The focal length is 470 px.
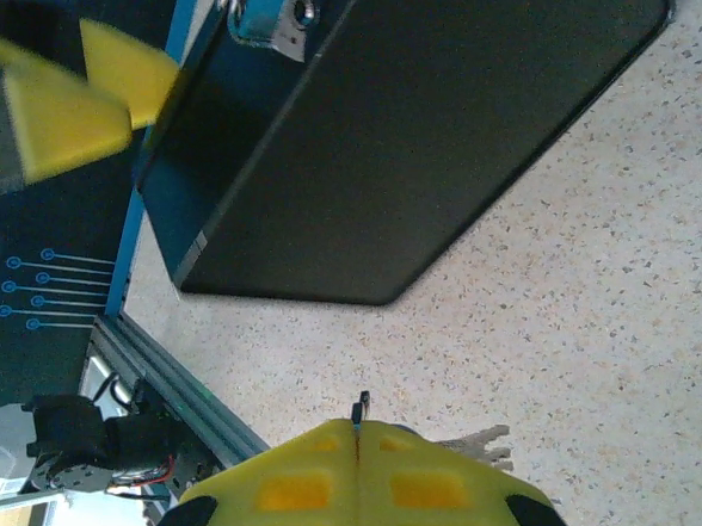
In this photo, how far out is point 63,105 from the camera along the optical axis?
163 mm

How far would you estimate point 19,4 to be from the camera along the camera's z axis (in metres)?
0.220

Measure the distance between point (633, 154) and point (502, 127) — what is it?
0.240ft

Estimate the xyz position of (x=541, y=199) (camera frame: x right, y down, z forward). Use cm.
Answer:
(11.4, -3.8, 28.0)

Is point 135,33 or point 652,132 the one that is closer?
point 652,132

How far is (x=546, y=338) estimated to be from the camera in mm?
266

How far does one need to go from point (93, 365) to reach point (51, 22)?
0.642m

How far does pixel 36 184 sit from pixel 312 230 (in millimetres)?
617

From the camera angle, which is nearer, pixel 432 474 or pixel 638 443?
pixel 432 474

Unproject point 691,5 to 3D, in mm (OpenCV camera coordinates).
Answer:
(175, -132, 240)

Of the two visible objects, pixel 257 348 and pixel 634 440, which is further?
pixel 257 348

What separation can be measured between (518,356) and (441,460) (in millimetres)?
223

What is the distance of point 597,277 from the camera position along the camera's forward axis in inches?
9.94

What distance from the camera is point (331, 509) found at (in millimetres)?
60

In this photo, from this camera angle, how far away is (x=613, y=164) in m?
0.255

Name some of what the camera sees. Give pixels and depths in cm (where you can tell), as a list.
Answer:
- key [482, 440]
- box [411, 136]: 21.7 cm
- padlock [282, 11]: 16.6 cm

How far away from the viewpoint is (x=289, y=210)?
0.214 metres

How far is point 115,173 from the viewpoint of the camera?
0.733 meters
